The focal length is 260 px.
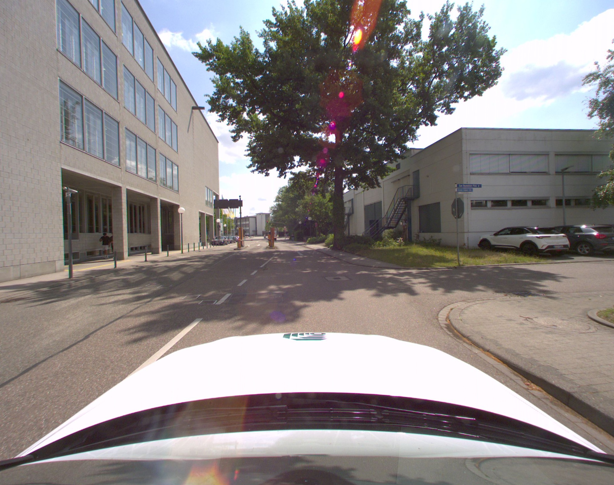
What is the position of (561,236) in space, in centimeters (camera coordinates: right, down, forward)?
(1212, -30, 1278)

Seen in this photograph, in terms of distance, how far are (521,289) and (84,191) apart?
75.3ft

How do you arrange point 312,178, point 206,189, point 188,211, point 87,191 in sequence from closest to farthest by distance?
point 87,191
point 312,178
point 188,211
point 206,189

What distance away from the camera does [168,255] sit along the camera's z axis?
19458mm

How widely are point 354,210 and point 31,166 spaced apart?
34533mm

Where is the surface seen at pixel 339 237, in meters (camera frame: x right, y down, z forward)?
(2.54, -0.42, 20.90)

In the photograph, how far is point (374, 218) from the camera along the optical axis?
32684 millimetres

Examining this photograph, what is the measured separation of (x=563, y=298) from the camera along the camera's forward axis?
18.8 ft

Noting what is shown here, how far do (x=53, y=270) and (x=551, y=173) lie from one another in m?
28.9

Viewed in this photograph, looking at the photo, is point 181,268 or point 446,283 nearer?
point 446,283

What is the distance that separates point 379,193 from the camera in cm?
3067

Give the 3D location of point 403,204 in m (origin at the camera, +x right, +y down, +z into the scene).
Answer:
(9.22, -3.65, 25.23)

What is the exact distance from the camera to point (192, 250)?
2675 centimetres

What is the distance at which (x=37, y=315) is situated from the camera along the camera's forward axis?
5.27m

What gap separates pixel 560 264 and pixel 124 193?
76.1 ft

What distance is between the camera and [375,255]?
14.7 m

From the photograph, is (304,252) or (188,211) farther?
(188,211)

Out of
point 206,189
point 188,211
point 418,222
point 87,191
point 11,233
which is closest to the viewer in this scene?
point 11,233

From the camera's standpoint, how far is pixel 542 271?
8.88 metres

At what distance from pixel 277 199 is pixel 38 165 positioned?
2479 inches

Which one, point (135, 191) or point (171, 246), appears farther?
point (171, 246)

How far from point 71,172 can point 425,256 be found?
1788cm

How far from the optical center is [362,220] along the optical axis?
36.5 meters
